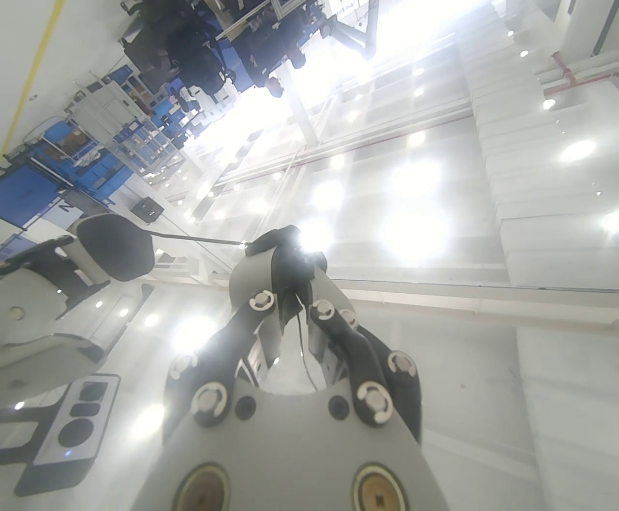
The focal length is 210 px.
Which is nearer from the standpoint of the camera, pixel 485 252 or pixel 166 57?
pixel 166 57

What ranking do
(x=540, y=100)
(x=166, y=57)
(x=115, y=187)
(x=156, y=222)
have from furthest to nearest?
(x=540, y=100) > (x=156, y=222) > (x=115, y=187) > (x=166, y=57)

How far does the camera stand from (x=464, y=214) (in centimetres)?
743.0

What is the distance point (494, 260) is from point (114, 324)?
14743mm

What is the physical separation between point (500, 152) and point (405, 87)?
21.367ft

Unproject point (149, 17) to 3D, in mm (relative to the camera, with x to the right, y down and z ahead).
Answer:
(-1758, -2802, 2554)

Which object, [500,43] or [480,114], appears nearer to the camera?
[480,114]

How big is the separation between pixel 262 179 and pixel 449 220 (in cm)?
866.0

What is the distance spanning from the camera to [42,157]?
4.268 metres

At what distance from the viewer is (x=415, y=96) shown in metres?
10.942

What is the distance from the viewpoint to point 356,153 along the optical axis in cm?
1063.5

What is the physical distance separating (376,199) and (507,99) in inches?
249.98

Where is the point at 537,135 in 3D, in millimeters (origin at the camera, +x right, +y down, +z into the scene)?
(8309, -4117, 7473)

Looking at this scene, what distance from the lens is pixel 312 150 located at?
11.614 metres

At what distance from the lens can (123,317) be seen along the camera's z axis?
987.4cm

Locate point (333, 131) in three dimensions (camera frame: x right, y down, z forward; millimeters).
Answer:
(1947, -6679, 11746)

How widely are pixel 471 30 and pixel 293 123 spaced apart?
9558 millimetres

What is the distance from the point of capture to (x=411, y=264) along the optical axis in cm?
704.0

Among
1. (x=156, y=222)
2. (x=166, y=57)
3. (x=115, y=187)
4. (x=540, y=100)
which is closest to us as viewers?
(x=166, y=57)

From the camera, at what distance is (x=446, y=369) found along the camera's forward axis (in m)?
5.950

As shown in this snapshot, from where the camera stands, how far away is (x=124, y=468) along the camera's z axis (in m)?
6.261

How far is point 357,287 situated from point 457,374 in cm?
344.3

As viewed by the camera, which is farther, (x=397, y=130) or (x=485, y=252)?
(x=397, y=130)
